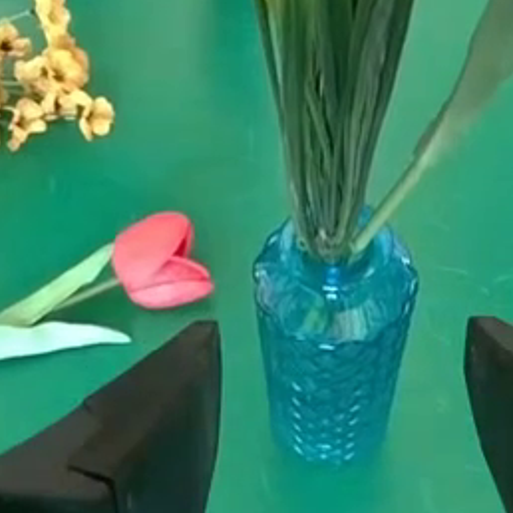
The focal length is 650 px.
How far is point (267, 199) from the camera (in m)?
0.386
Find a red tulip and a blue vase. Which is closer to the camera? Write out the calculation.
Red tulip: pixel (166, 279), depth ≈ 32.4 cm
Blue vase: pixel (335, 307), depth ≈ 19.7 cm
Depths: 19.7 < 32.4
Closer to the camera: blue vase
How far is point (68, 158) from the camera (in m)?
0.416
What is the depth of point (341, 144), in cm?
15.9
